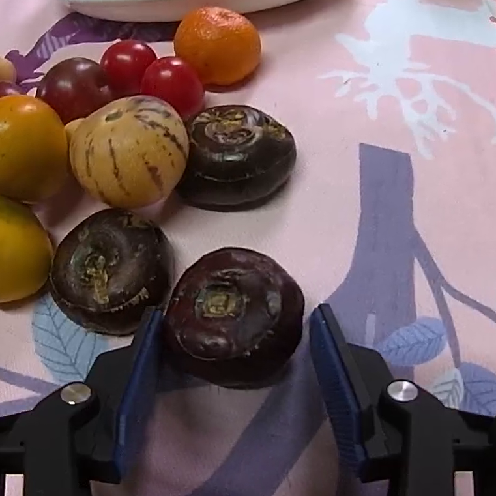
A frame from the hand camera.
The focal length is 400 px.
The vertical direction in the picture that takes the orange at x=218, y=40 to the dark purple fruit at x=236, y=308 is down.
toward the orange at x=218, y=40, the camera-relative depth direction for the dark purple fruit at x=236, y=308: farther
